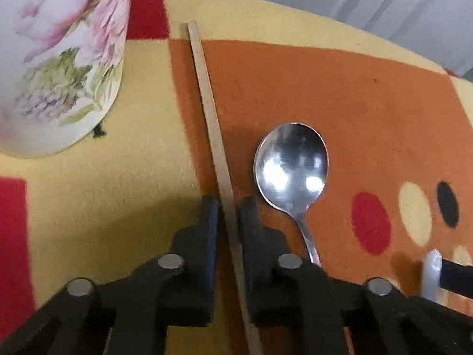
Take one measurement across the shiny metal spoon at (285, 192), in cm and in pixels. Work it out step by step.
Physical size ≈ 2.9 cm
Edges: (258, 190), (321, 195)
Apparent size = √((321 - 258)² + (195 - 190)²) = 63 px
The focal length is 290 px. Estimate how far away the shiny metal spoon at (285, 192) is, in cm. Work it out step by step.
Depth = focal length × physical size / apparent size = 290 × 2.9 / 63 = 13.3 cm
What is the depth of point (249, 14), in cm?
18.8
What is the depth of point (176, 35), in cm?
16.7
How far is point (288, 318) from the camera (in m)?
0.067
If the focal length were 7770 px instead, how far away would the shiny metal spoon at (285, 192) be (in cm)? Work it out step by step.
Depth = focal length × physical size / apparent size = 7770 × 2.9 / 63 = 357.7 cm
